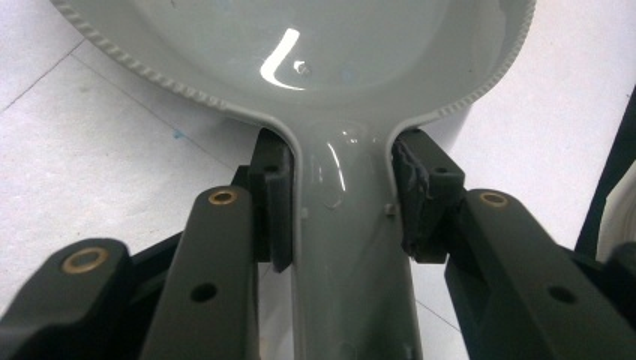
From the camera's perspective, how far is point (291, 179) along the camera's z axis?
8.6 cm

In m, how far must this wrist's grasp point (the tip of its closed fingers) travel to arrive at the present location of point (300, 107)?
0.022

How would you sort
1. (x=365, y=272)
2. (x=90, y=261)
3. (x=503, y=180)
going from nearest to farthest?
(x=90, y=261)
(x=365, y=272)
(x=503, y=180)

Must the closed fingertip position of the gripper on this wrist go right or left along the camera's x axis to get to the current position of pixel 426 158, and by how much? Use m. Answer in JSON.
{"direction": "right", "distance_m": 0.023}

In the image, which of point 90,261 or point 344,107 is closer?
point 90,261

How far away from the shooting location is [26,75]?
100 mm

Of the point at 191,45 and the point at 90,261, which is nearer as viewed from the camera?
the point at 90,261

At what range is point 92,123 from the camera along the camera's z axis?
10.2cm

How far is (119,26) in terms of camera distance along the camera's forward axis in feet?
0.289

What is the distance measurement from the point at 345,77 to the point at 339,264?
0.228ft

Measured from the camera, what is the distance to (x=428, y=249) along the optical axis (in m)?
0.085

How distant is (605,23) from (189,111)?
21.7 centimetres

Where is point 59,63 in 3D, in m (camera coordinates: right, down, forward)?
(-0.083, -0.037, 0.103)

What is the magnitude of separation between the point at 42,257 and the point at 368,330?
3.67 inches

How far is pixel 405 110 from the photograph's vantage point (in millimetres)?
109

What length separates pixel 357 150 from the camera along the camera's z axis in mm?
94

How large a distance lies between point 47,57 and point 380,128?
0.353 ft

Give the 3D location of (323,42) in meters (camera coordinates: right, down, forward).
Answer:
(0.002, -0.050, 0.119)

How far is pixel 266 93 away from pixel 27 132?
73 mm

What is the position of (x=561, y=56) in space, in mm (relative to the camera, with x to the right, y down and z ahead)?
(122, -62, 161)

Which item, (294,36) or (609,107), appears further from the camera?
(609,107)

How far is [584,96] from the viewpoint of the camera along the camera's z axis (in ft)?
0.526

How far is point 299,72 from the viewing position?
114 mm

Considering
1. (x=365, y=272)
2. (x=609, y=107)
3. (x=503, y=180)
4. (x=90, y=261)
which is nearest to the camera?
(x=90, y=261)

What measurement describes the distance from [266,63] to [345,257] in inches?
2.76

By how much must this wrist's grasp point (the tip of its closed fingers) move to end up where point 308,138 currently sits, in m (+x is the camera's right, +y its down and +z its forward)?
(-0.008, -0.008, -0.012)

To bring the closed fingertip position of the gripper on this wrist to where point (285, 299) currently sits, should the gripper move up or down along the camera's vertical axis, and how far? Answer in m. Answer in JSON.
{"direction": "down", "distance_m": 0.044}
